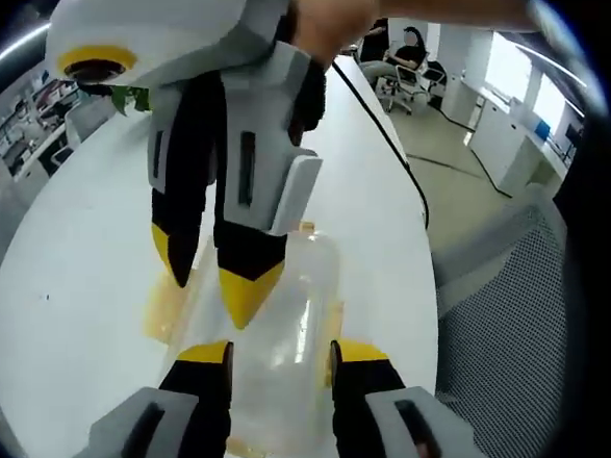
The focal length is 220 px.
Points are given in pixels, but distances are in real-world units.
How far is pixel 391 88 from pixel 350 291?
293.9 centimetres

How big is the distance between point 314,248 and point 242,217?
0.603 ft

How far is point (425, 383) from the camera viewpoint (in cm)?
15.9

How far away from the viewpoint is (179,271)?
128 mm

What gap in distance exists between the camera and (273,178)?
69 millimetres

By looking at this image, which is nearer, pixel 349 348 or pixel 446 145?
pixel 349 348

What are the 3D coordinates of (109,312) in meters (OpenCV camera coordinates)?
(-0.249, 0.105, 0.182)

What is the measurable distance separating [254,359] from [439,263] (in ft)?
0.81

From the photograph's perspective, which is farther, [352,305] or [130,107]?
[130,107]

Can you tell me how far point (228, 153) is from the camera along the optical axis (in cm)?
7.2

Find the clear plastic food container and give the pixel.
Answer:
(288, 330)

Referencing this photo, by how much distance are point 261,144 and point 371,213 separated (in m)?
0.25

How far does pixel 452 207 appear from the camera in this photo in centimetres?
147.2

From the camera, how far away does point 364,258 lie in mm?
251

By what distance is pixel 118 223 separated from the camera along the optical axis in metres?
0.27

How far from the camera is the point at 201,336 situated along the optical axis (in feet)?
0.61

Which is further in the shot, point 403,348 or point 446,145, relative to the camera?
point 446,145

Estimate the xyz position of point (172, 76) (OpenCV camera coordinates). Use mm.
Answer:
(-53, -64, 62)

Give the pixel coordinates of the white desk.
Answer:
[80, 299]
